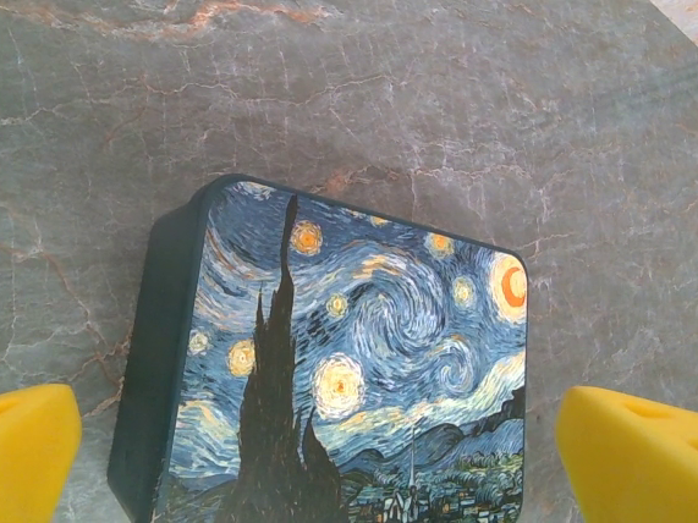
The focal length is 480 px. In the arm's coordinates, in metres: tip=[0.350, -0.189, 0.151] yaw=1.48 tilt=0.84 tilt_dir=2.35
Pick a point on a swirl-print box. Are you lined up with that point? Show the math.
Swirl-print box: at (325, 369)
Going straight down, the gripper lands at: (195, 373)
Gap right in the picture ≈ 0.048 m
Gap up in the picture ≈ -0.003 m
Picture right, in the arm's axes = (cos(yaw), sin(yaw)) = (cos(1.48), sin(1.48)) = (0.091, 0.996)
Picture up, in the arm's axes = (-sin(yaw), cos(yaw)) = (-0.996, 0.091)
Move = gap right × picture right + gap up × picture up = 0.048 × (0.091, 0.996) + (-0.003) × (-0.996, 0.091) = (0.007, 0.048) m
Target = tip + move = (0.350, -0.189) + (0.007, 0.048) = (0.357, -0.141) m
Length of the move = √(0.007² + 0.048²) = 0.049 m
Lined up (within 0.02 m)? 0.049 ≥ 0.02, so no
